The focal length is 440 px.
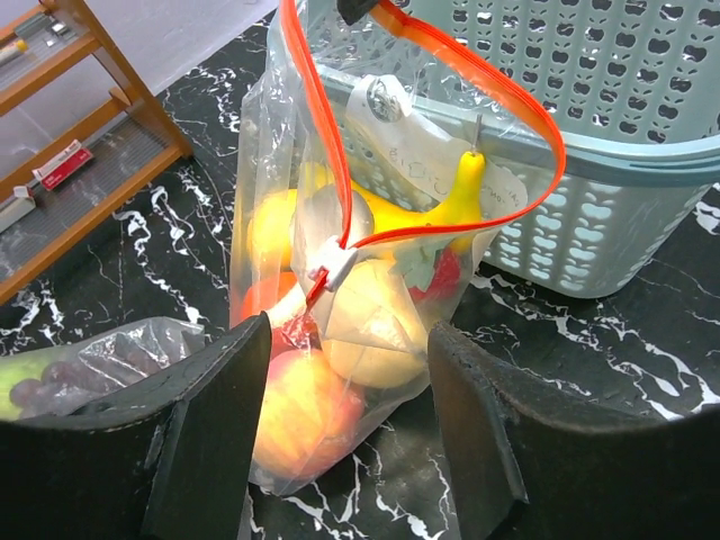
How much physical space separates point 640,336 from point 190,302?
366 mm

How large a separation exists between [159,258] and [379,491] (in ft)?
1.020

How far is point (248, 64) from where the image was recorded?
1.945ft

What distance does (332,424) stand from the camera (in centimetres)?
23.9

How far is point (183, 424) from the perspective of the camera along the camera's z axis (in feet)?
0.246

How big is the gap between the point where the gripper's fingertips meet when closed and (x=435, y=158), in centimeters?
13.2

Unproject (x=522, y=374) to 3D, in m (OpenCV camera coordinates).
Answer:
(0.037, 0.022, 0.096)

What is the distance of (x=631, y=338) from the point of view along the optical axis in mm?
301

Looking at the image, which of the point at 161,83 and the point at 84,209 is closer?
the point at 84,209

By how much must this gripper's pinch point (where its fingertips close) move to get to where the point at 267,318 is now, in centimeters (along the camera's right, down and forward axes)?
(-2.7, -0.4, -0.1)

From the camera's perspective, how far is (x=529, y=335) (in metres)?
0.319

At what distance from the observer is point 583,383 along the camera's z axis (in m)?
0.294

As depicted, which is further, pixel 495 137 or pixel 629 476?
pixel 495 137

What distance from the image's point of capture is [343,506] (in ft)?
0.955

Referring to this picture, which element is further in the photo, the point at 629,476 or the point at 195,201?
the point at 195,201

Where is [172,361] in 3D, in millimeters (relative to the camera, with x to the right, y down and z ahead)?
(-123, 61, 301)

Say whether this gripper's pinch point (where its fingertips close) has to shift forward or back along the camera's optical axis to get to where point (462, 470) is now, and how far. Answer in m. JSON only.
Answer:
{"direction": "back", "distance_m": 0.049}

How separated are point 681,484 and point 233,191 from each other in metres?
0.473

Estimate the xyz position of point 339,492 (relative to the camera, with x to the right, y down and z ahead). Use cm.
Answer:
(-0.9, 14.8, 29.6)

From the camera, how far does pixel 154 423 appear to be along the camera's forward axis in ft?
0.215

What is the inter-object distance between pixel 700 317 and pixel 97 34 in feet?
1.725

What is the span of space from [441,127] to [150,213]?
37.4 cm

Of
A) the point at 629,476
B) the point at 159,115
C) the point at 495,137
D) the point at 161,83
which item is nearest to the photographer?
the point at 629,476

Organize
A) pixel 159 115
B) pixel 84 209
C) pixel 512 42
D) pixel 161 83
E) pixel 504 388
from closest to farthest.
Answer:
pixel 504 388 < pixel 512 42 < pixel 159 115 < pixel 84 209 < pixel 161 83

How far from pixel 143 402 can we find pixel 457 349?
0.237 feet

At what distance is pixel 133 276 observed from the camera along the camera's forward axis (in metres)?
0.444

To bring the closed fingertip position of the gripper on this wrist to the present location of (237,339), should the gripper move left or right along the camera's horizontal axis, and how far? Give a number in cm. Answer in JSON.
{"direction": "left", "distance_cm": 2.9}
